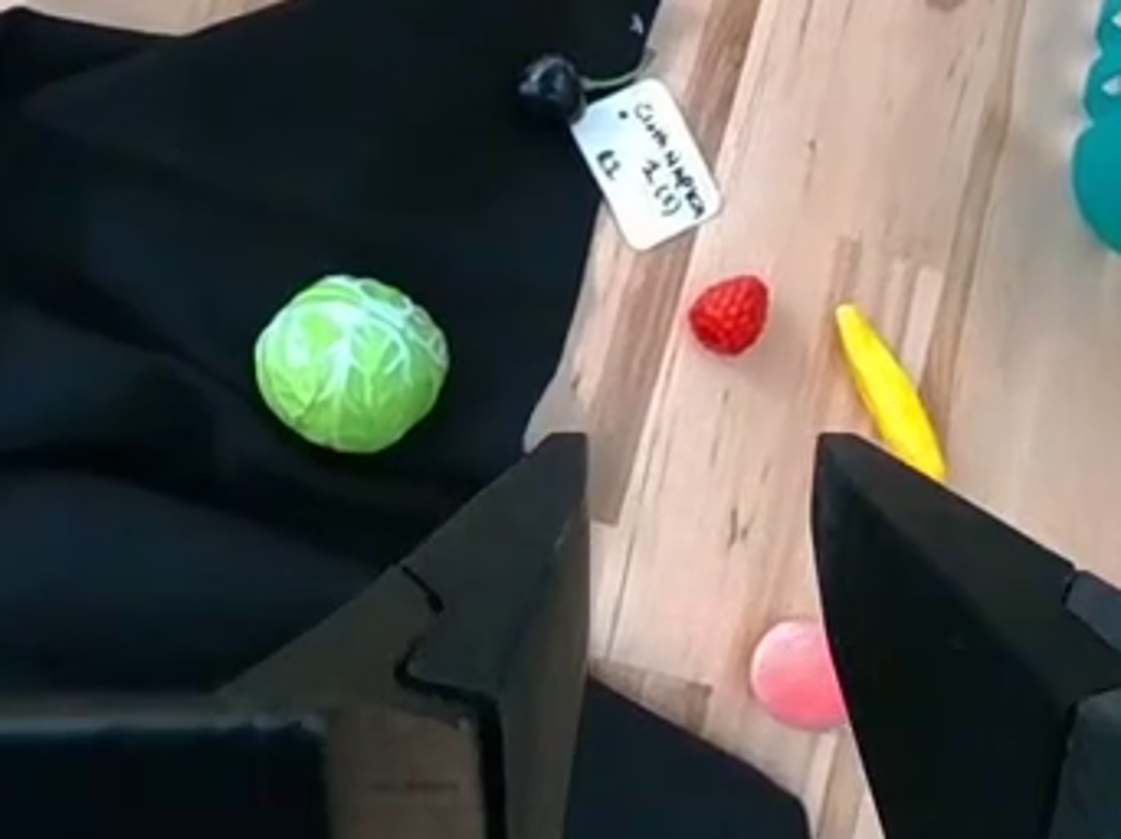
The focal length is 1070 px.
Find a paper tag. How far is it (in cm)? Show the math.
Position in the image: (650, 165)
Opposite edges: (613, 96), (680, 230)
Size in pixels = √((680 - 613)² + (230 - 96)²) = 150 px
Physical size ≈ 5.0 cm
Depth = focal length · physical size / size in pixels = 1070 · 5.0 / 150 = 35.7 cm
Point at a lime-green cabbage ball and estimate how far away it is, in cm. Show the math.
Position in the image: (349, 355)
Opposite edges: (289, 426), (414, 301)
Size in pixels = √((414 - 289)² + (426 - 301)²) = 177 px
Physical size ≈ 4.8 cm
Depth = focal length · physical size / size in pixels = 1070 · 4.8 / 177 = 29.0 cm
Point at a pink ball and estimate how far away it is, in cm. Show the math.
Position in the image: (794, 683)
Opposite edges: (777, 624), (807, 728)
Size in pixels = √((807 - 777)² + (728 - 624)²) = 108 px
Physical size ≈ 3.2 cm
Depth = focal length · physical size / size in pixels = 1070 · 3.2 / 108 = 31.7 cm
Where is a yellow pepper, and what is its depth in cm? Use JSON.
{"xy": [883, 378], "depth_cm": 34.7}
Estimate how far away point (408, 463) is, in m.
0.31
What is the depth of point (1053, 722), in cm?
6.1
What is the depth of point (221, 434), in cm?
30.1
